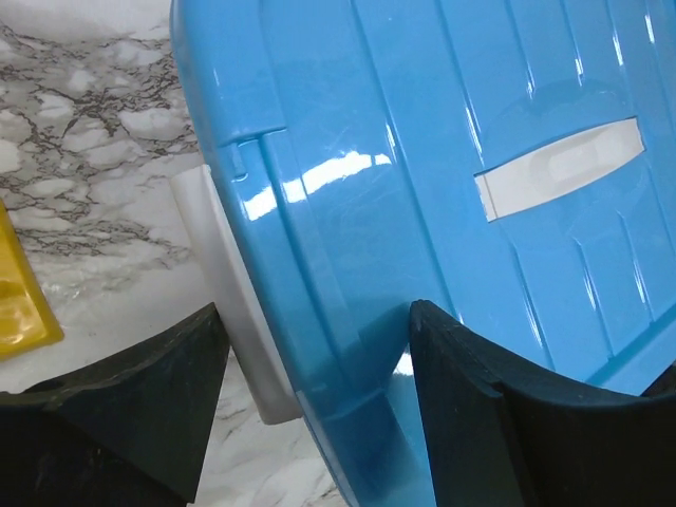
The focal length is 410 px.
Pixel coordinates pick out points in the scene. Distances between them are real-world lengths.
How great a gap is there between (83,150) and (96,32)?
8.1cm

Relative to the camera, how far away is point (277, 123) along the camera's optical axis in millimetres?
126

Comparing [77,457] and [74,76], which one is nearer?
[77,457]

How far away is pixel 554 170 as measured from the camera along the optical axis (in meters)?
0.192

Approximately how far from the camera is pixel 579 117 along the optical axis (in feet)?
0.666

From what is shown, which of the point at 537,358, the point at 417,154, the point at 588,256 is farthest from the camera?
the point at 588,256

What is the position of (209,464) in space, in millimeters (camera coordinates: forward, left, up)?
(282, 90, -141)

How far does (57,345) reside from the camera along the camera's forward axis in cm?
24.7

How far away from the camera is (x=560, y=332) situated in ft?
0.611

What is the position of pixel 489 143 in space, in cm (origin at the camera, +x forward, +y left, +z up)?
(17.4, -6.3, 4.9)

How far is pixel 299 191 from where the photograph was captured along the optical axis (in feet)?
0.421

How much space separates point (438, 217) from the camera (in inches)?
6.26

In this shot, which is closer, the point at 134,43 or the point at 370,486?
the point at 370,486

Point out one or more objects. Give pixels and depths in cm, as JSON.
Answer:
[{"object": "blue lid", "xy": [423, 158], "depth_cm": 15.6}]

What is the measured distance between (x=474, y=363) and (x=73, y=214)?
10.35 inches

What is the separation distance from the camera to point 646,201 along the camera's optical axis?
0.749ft

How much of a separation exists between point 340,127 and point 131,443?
0.108 m

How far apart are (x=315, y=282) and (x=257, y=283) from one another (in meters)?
0.018
